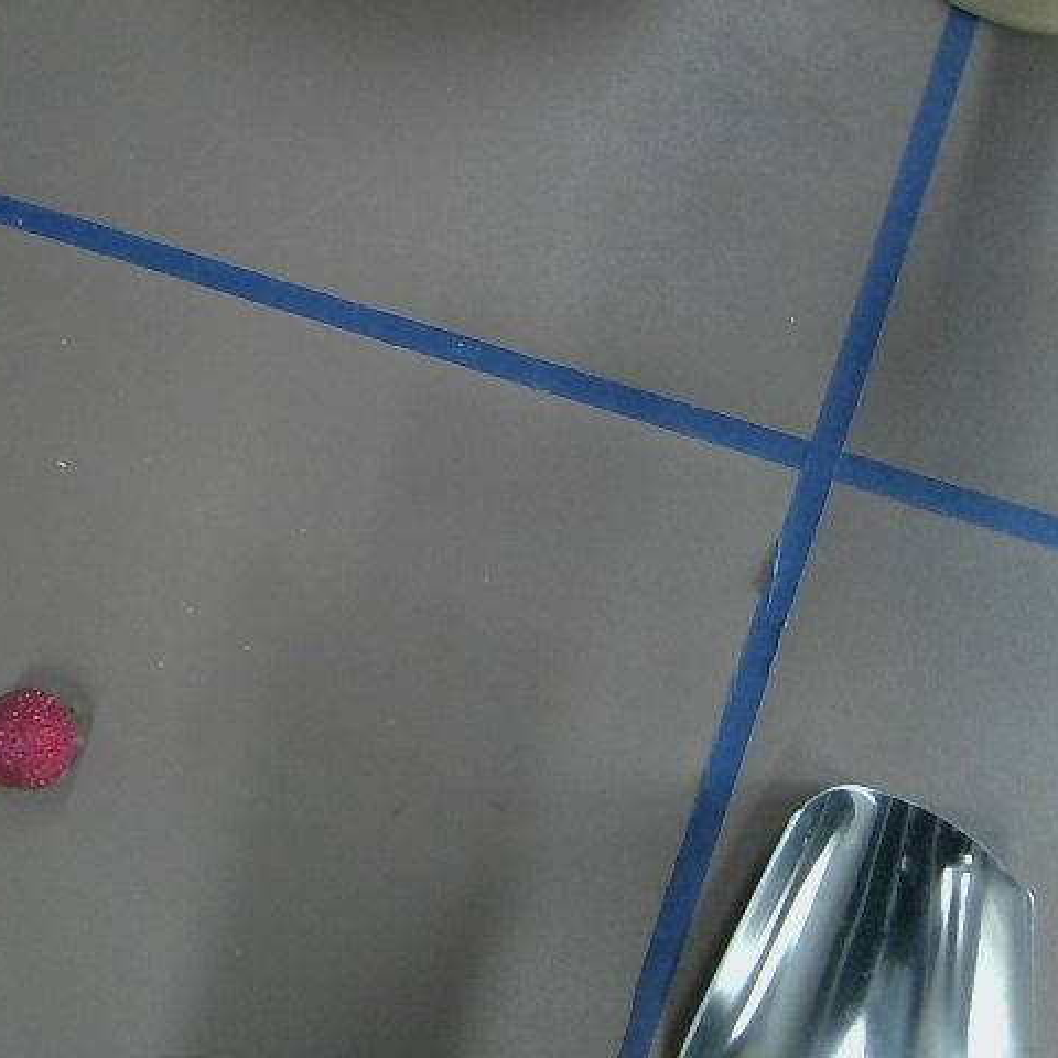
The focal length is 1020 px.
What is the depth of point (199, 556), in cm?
34.4
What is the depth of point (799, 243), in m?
0.335
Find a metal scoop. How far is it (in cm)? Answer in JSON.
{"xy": [871, 926], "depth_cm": 30.3}
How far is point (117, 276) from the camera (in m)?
0.357
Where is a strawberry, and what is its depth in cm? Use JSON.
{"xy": [29, 737], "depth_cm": 31.7}
